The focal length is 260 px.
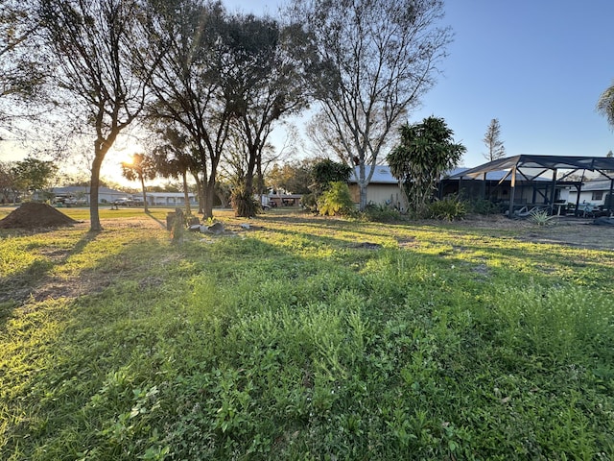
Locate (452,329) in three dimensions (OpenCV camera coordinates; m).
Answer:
(1.32, 0.90, 2.38)

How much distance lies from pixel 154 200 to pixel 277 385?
6633 cm

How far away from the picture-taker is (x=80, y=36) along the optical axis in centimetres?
792

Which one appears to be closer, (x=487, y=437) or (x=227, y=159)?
(x=487, y=437)

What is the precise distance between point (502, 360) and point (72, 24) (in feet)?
40.2

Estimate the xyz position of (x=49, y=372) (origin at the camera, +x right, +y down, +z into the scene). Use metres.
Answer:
(-1.99, 1.09, 2.02)

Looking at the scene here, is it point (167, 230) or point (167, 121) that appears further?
point (167, 121)

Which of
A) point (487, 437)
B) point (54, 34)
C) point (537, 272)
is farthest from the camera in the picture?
point (54, 34)

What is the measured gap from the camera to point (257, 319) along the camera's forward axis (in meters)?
2.52

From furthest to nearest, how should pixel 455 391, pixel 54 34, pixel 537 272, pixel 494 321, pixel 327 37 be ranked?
pixel 327 37
pixel 54 34
pixel 537 272
pixel 494 321
pixel 455 391

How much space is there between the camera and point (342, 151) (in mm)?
22031

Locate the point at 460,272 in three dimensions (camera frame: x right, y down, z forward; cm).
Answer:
(247, 67, 420)

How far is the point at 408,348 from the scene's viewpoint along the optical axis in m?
2.20

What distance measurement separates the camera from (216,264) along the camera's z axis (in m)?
4.91

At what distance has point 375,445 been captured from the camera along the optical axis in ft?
4.72

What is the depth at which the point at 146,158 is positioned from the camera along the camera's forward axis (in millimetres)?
17391

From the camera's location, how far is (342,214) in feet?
47.4

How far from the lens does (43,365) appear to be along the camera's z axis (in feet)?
6.88

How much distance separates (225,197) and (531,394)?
3267 cm

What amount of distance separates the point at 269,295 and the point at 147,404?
5.56 ft

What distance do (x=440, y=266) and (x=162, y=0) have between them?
11010 millimetres

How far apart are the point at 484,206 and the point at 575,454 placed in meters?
15.2

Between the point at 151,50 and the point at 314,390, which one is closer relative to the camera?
the point at 314,390
